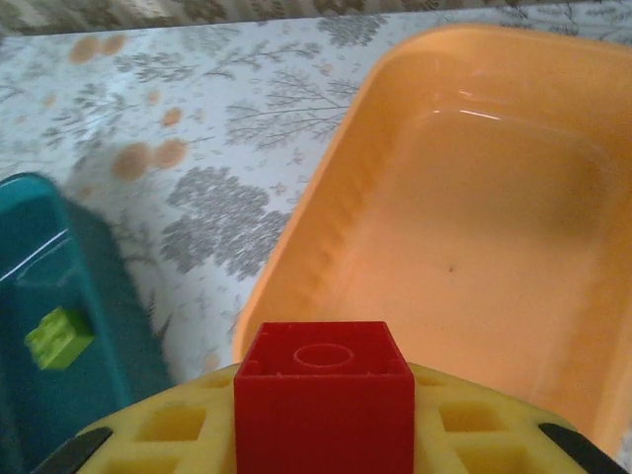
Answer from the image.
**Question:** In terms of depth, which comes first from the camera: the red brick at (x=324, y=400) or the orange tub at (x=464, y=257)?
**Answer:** The red brick

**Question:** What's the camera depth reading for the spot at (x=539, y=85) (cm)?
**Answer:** 22.1 centimeters

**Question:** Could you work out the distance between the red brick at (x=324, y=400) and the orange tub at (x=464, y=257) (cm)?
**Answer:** 20.1 centimeters

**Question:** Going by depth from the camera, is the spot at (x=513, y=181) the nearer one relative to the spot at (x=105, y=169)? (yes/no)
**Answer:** Yes

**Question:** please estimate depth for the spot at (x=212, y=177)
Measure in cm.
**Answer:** 31.5 centimeters

